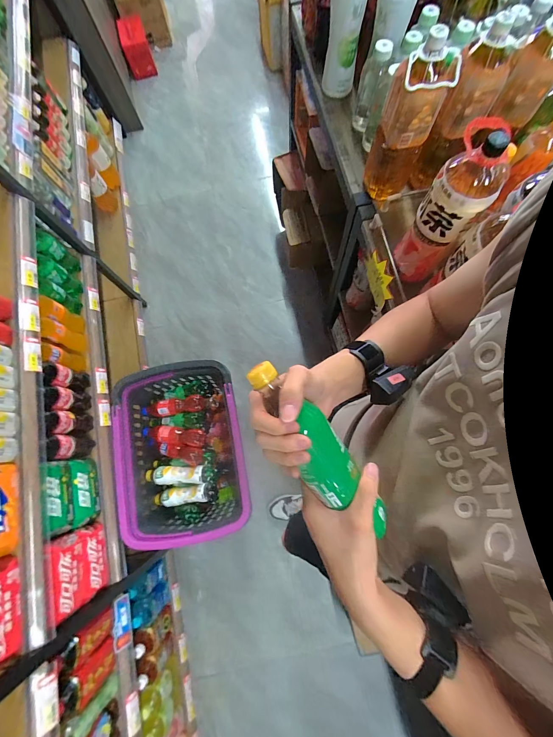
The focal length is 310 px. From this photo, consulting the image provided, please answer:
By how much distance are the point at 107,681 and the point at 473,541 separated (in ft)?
3.56

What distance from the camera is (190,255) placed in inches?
70.86

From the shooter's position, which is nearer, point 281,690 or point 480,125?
point 480,125

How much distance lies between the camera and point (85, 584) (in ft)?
2.70

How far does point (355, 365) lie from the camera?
404 millimetres

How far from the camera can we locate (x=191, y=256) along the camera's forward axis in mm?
1798

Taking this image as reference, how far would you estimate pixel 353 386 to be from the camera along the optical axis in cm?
40.5

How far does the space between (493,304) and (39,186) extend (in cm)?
138.3

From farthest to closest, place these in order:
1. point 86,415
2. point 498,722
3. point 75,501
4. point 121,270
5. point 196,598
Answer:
1. point 121,270
2. point 196,598
3. point 86,415
4. point 75,501
5. point 498,722

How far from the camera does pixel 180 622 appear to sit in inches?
50.01

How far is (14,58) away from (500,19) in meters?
1.35

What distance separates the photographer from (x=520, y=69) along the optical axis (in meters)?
0.58

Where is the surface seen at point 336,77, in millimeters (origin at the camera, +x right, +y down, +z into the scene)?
(169, -823, 866)

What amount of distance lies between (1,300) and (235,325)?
1024 millimetres

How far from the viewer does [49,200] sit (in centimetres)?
109.0

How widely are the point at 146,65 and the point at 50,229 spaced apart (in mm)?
1795

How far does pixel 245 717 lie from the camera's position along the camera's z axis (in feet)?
4.21

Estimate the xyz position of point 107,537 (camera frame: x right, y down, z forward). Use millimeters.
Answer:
(-538, 538, 976)

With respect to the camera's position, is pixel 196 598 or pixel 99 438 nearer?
pixel 99 438

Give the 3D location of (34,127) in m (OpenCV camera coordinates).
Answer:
(-0.833, -0.830, 1.053)

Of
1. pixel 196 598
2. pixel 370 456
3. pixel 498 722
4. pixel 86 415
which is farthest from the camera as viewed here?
pixel 196 598

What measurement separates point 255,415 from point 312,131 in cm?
112.6

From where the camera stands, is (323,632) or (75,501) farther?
(323,632)
